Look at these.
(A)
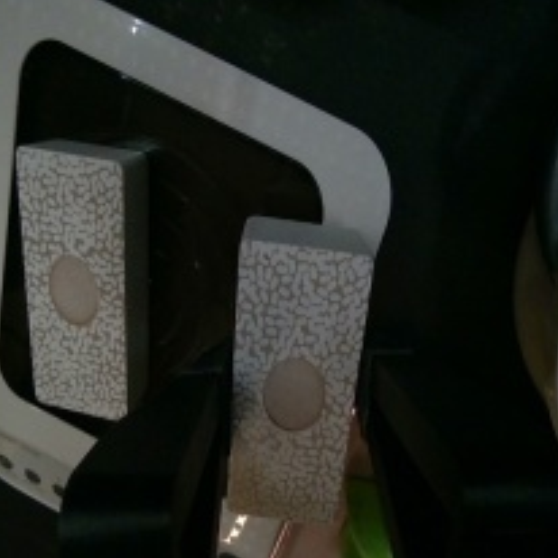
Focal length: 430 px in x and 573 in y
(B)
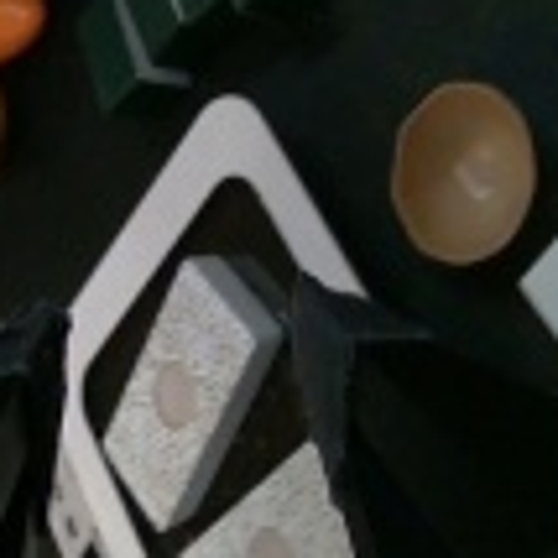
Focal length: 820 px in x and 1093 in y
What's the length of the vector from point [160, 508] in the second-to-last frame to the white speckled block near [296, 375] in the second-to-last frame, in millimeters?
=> Looks like 60 millimetres.
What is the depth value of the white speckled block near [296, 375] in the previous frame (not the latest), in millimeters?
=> Its depth is about 123 millimetres.
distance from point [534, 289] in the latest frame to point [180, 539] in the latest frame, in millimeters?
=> 154 millimetres
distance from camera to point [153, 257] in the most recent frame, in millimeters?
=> It's roughly 328 millimetres from the lens.
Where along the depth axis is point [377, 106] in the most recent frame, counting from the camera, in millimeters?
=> Close to 313 millimetres.
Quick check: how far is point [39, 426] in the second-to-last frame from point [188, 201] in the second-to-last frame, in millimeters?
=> Close to 106 millimetres.
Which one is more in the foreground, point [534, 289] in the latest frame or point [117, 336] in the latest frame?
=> Point [534, 289] in the latest frame, I think.
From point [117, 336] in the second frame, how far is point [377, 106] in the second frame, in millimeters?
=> It comes to 126 millimetres.
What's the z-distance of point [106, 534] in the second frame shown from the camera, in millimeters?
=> I'd say 348 millimetres.
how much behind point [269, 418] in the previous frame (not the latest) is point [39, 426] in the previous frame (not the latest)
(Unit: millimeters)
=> 56 millimetres.
